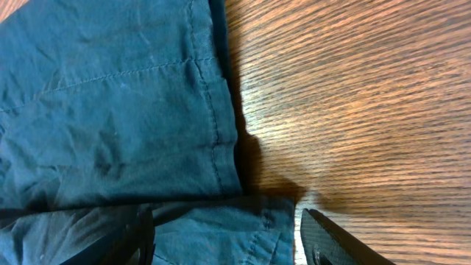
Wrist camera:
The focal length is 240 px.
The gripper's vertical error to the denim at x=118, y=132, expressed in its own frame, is 0.4 in up.
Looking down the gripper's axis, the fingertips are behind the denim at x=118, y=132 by 2.3 in.
